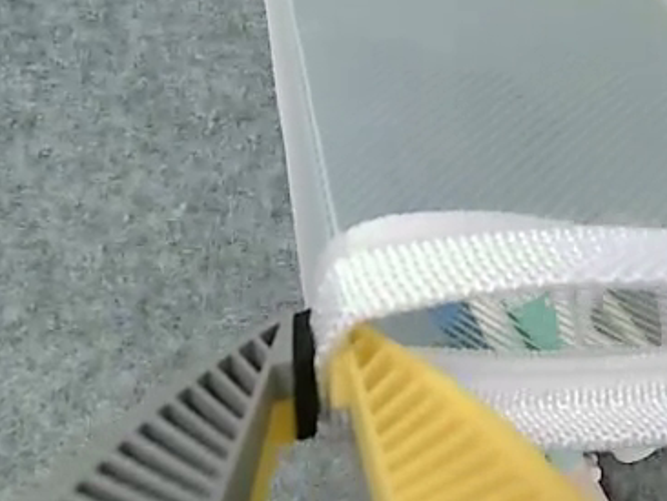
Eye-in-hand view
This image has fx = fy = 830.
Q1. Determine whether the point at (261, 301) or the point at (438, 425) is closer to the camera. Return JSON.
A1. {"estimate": "point at (438, 425)"}

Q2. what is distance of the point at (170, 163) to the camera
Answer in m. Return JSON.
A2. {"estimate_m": 0.272}

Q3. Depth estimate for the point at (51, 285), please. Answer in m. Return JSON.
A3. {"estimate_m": 0.273}

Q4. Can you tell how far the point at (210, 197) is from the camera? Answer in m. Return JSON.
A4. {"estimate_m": 0.274}

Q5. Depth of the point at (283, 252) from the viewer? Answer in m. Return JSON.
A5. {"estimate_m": 0.278}

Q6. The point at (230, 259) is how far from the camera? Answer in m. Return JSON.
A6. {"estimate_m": 0.277}

